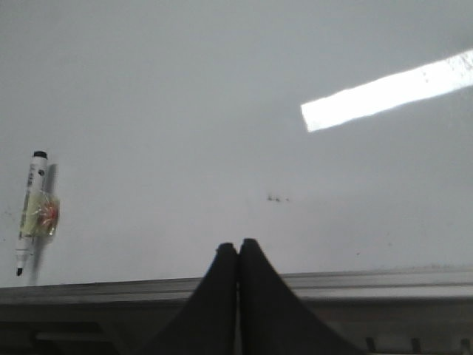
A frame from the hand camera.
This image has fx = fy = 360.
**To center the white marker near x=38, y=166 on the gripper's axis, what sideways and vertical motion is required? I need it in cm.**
21.8 centimetres left, then 6.6 centimetres down.

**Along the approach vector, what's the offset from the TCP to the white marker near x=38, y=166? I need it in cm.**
28.3 centimetres.

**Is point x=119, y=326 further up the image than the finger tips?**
No.

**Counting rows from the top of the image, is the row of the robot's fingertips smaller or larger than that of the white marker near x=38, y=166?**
Larger.

